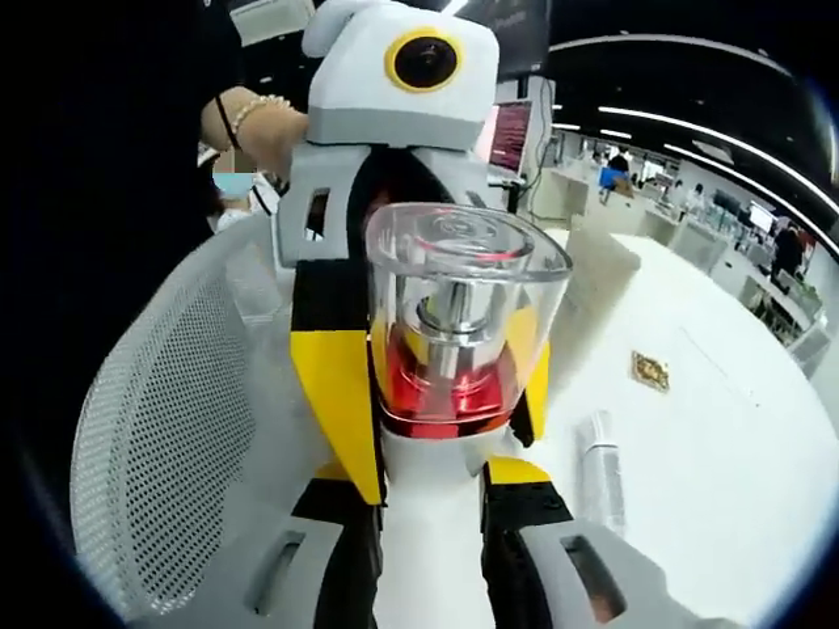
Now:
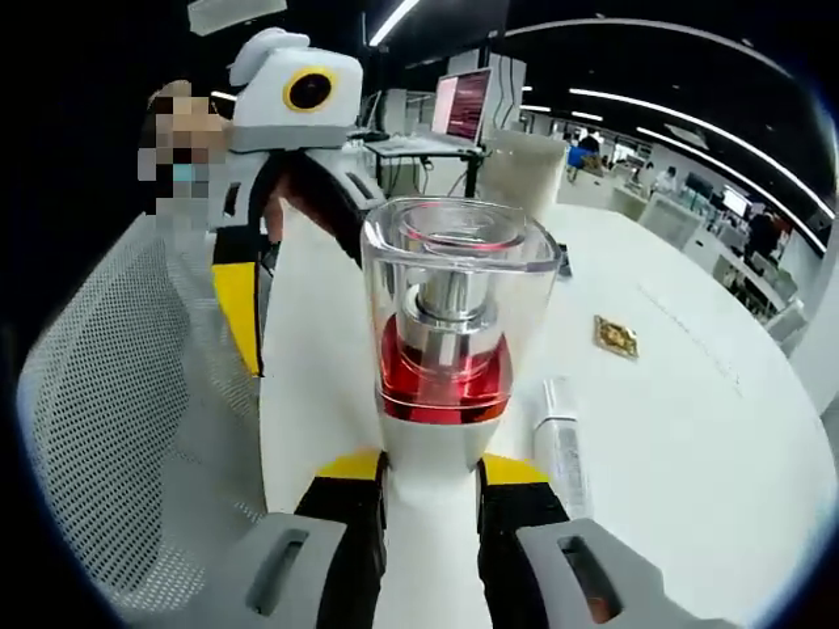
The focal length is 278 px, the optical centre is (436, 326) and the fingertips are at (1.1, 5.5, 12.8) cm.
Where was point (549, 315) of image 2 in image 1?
[594, 352]
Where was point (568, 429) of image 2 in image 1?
[612, 454]
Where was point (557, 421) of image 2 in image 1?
[603, 448]
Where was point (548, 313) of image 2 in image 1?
[592, 351]
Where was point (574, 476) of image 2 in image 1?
[616, 496]
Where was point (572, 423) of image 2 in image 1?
[615, 450]
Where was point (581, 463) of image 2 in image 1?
[621, 484]
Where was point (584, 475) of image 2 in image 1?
[623, 494]
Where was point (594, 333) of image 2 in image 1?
[631, 368]
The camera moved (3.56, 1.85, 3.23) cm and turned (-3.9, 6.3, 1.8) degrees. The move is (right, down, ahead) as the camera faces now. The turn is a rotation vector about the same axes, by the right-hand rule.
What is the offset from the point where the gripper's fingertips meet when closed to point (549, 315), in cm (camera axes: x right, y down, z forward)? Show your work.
Match in image 1: (594, 352)
Lens distortion: too large to triangulate
Estimated depth ≈ 31.5 cm
Right of the camera ≈ 13.6 cm
Down from the camera ≈ -1.4 cm
From the fingertips = (right, down, depth) - fingertips = (13.6, -1.4, 31.5) - (1.1, 5.5, 12.8) = (12.5, -6.9, 18.7) cm
Between the fingers? no
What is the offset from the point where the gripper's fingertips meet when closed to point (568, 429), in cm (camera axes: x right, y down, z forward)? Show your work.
Match in image 1: (612, 454)
Lens distortion: too large to triangulate
Estimated depth ≈ 16.7 cm
Right of the camera ≈ 9.1 cm
Down from the camera ≈ 7.1 cm
From the fingertips = (right, down, depth) - fingertips = (9.1, 7.1, 16.7) - (1.1, 5.5, 12.8) = (8.0, 1.6, 3.9) cm
Between the fingers? no
